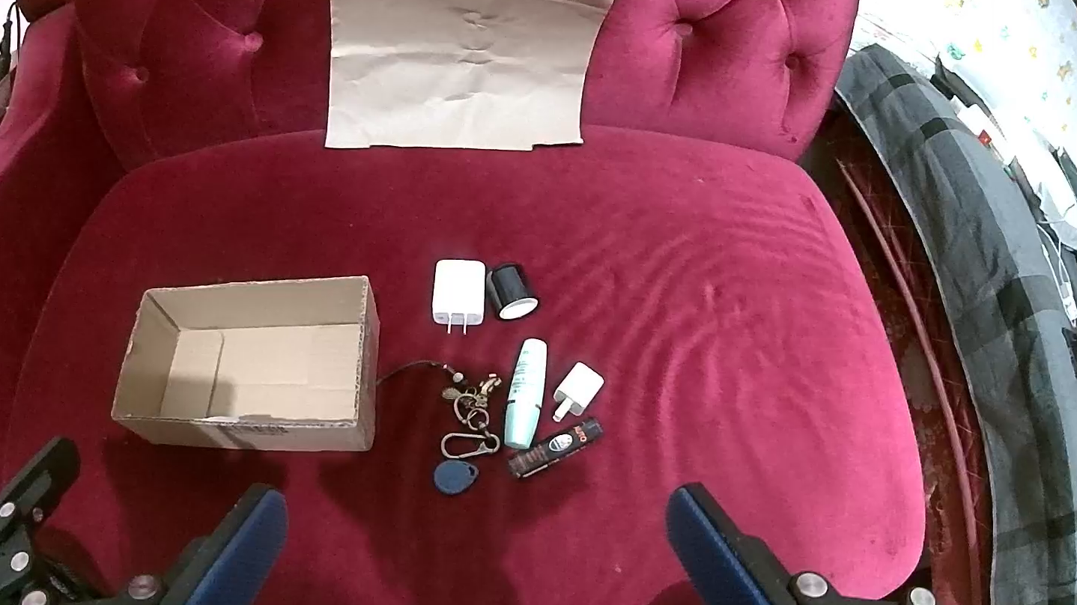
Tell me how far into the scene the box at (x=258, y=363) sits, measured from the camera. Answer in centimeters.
36.5 cm

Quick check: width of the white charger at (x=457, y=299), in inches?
1.7 in

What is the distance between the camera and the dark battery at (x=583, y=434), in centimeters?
34.3 cm

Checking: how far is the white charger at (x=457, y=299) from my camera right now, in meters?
0.376 m

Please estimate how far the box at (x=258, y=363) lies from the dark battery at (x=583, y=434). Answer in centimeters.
27.8 cm

